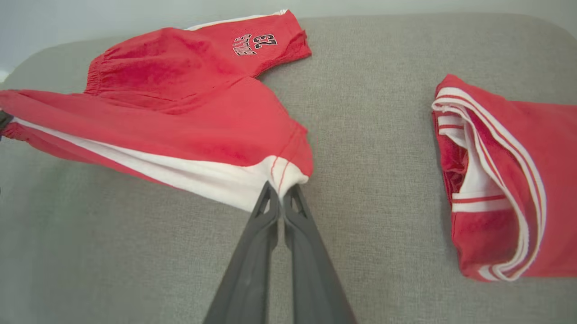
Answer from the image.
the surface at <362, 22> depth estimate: 30.1 centimetres
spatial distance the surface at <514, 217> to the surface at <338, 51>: 25.1 centimetres
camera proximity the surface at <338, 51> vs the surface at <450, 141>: The surface at <450, 141>
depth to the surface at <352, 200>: 21.1 centimetres
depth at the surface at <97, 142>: 18.2 centimetres
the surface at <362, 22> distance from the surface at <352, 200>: 25.6 centimetres
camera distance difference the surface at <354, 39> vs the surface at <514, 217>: 11.6 centimetres
